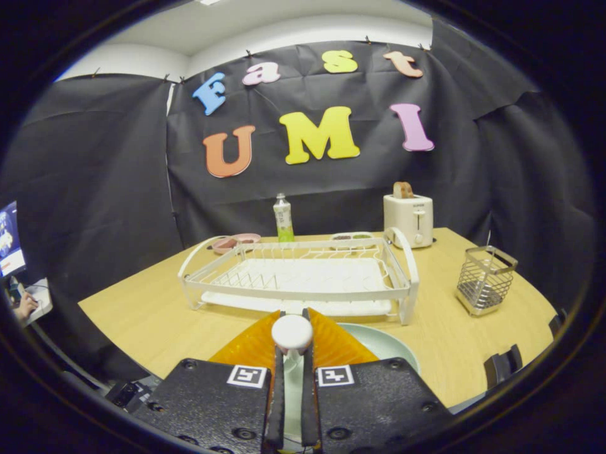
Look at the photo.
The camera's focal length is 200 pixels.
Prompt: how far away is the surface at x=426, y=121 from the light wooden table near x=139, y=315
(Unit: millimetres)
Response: 1329 millimetres

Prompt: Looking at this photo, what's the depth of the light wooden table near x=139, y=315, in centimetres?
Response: 27.7 centimetres

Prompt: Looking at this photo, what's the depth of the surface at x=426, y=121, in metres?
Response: 0.722 metres

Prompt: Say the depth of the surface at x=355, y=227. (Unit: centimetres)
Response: 89.6 centimetres

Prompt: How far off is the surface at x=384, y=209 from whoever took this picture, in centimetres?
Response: 70.7 centimetres

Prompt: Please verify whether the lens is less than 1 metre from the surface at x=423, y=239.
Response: yes

